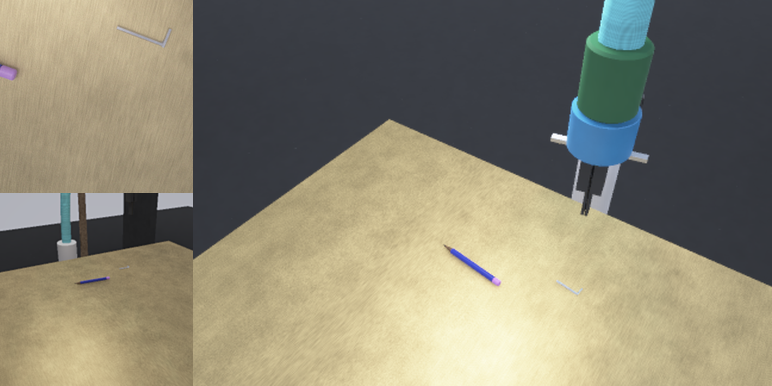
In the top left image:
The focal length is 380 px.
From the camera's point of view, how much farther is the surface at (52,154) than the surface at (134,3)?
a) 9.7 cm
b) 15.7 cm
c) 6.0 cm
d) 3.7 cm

c

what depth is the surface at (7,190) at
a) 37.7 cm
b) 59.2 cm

a

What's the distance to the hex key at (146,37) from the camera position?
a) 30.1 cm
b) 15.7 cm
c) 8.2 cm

a

